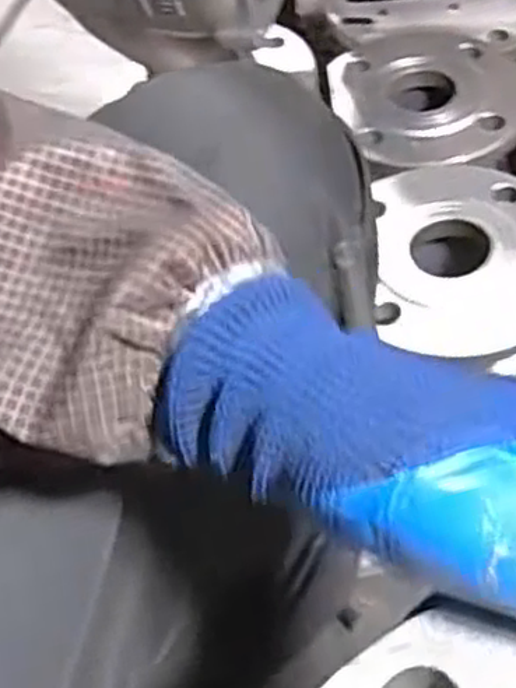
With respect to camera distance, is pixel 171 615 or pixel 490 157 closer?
pixel 171 615

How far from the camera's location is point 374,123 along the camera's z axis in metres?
0.657

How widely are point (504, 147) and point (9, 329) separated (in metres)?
0.452

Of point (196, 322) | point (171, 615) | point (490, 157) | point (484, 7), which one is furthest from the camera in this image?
point (484, 7)

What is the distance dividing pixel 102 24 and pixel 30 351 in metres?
0.395

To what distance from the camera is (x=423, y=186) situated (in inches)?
24.08

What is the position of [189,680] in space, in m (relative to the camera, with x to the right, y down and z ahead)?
(-0.024, 0.127, 0.386)

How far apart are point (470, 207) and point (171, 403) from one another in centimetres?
38.1

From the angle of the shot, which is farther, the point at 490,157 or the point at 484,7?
the point at 484,7

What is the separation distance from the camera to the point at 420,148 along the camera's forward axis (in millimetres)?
644

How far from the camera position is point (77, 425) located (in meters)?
0.256

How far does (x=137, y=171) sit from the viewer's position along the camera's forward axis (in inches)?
10.63

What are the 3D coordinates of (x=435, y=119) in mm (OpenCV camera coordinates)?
(126, -160, 644)

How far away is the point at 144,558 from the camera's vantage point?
0.345 metres

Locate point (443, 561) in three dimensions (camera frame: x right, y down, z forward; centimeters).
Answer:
(4.1, 4.7, 21.0)

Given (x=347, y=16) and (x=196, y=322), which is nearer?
(x=196, y=322)

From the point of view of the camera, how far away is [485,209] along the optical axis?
58.5 cm

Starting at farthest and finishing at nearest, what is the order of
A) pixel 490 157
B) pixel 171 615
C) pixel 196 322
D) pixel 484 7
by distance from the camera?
pixel 484 7
pixel 490 157
pixel 171 615
pixel 196 322

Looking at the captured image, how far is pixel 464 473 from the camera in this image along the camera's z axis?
213mm

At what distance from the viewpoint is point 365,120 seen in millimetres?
662

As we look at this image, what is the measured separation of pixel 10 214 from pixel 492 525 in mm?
158

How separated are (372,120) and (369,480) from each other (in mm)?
481
